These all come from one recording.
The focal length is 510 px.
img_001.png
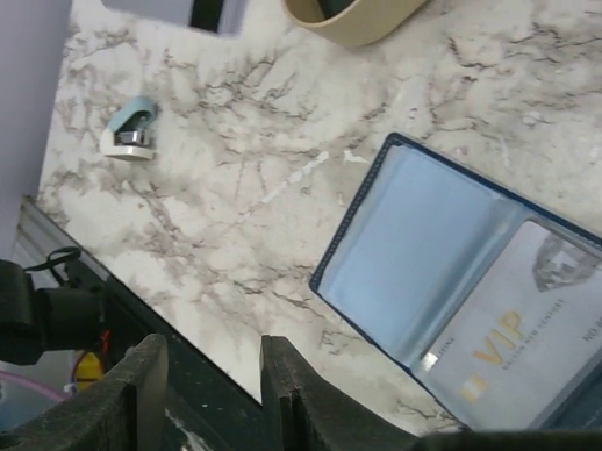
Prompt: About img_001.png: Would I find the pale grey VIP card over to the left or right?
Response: right

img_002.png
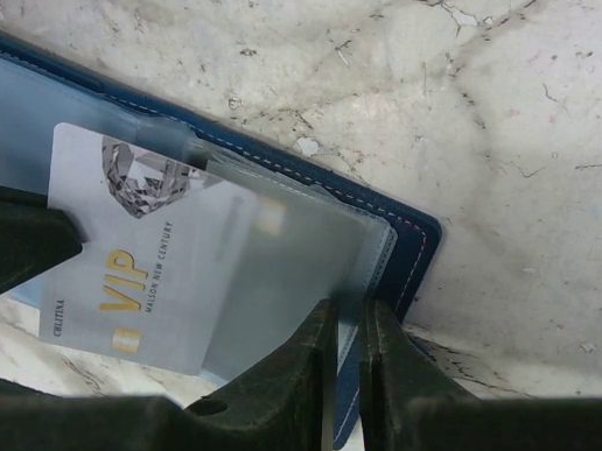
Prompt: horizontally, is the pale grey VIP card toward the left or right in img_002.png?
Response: left

